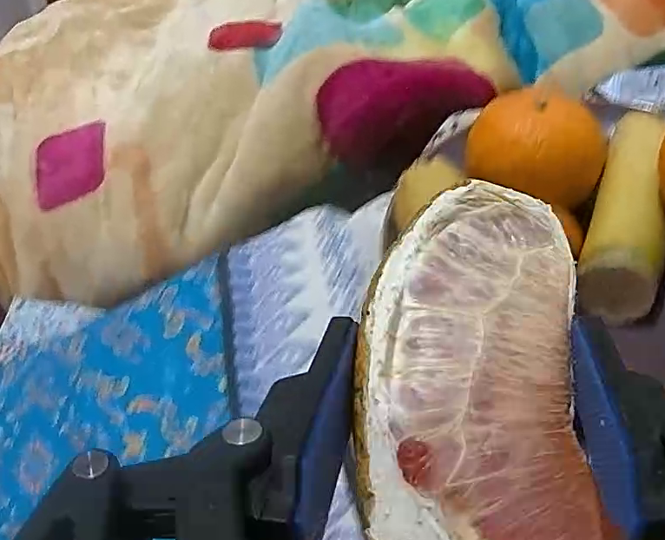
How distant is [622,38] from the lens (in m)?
0.430

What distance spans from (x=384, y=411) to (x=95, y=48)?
2.151 ft

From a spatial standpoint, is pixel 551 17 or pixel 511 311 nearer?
pixel 511 311

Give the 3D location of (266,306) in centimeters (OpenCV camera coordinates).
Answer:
(-3.3, 1.8, 26.3)

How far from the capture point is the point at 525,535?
0.295 ft

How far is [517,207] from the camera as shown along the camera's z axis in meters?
0.127

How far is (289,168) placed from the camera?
16.66 inches

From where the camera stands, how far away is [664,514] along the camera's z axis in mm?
59

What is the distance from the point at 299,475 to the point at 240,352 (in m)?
0.178

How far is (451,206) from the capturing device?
0.128 metres

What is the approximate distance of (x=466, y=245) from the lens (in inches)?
4.77

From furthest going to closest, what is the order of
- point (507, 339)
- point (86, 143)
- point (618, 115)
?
point (86, 143) → point (618, 115) → point (507, 339)

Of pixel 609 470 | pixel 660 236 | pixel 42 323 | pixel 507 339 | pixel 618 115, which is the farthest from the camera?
pixel 42 323

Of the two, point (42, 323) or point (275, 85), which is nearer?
point (42, 323)

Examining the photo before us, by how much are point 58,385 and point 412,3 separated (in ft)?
1.636

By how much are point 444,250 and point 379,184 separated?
32.7 cm

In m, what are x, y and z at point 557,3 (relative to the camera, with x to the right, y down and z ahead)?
(0.225, -0.278, 0.468)

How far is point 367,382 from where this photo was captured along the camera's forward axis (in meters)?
0.108

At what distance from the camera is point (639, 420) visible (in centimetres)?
7.6

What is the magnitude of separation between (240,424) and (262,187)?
0.353m

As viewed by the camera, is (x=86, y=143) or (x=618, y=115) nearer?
(x=618, y=115)

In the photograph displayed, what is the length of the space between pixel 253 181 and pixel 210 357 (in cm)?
20.0

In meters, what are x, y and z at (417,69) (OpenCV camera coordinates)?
(0.065, -0.161, 0.405)
